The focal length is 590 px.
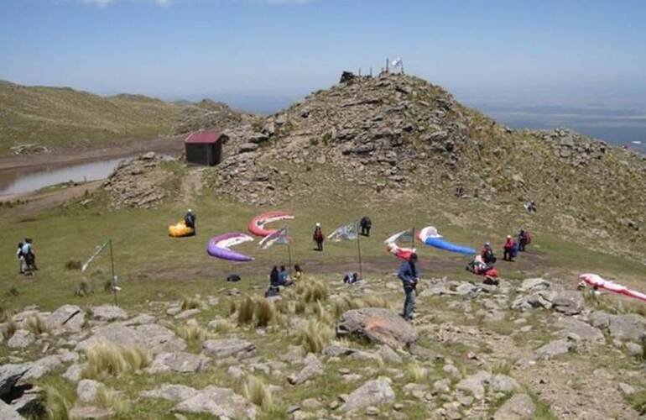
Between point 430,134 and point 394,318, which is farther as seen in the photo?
point 430,134

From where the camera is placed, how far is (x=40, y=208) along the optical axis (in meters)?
51.3

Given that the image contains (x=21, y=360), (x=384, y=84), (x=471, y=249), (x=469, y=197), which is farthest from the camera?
(x=384, y=84)

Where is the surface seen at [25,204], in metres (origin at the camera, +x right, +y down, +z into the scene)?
(-27.33, -0.50, 54.16)

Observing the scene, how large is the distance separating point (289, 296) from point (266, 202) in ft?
76.3

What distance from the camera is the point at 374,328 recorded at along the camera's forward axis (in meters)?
16.3

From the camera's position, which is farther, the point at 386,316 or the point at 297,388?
the point at 386,316

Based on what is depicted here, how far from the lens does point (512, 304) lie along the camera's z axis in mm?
21094

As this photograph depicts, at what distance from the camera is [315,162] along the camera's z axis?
52344 mm

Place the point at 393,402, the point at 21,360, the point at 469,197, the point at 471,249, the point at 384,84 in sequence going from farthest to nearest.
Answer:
the point at 384,84 > the point at 469,197 > the point at 471,249 > the point at 21,360 > the point at 393,402

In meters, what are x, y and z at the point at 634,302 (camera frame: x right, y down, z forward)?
(13.76, 4.09, 26.02)

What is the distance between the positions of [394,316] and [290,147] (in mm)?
38663

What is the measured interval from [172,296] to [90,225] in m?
20.5

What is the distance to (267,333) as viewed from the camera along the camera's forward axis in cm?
1869

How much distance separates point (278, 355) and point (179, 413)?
4.87 meters

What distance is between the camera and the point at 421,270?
31.3 meters

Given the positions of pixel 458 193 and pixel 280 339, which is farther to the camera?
pixel 458 193

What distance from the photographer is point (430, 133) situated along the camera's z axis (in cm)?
5362

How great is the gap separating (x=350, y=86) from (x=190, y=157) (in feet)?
60.3

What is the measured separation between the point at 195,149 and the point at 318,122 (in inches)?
475

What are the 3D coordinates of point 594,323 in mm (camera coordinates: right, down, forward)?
(8440, 3535, 18328)

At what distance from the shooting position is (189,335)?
704 inches

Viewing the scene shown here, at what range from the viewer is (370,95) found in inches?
2271
